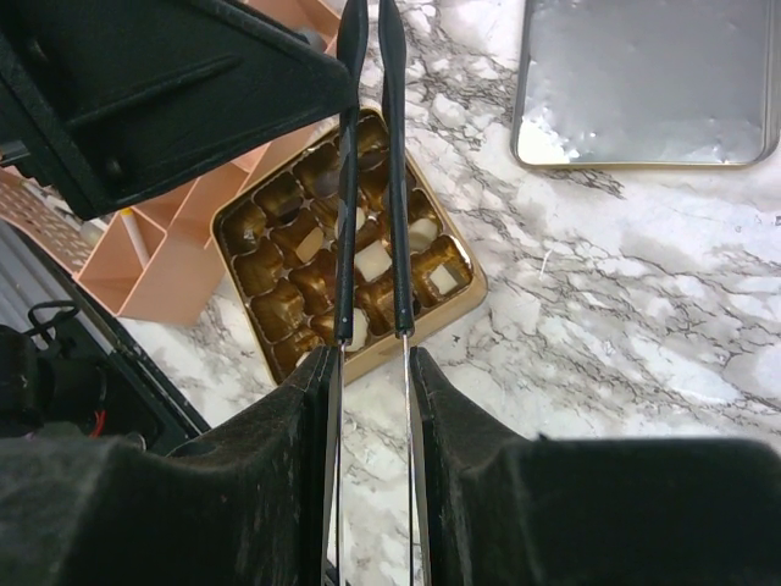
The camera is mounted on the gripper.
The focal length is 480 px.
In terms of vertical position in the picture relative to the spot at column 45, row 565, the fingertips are further up.
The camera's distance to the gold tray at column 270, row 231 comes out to 40.1 centimeters.
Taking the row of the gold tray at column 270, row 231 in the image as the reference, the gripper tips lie below it.
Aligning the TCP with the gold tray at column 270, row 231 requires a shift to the left.
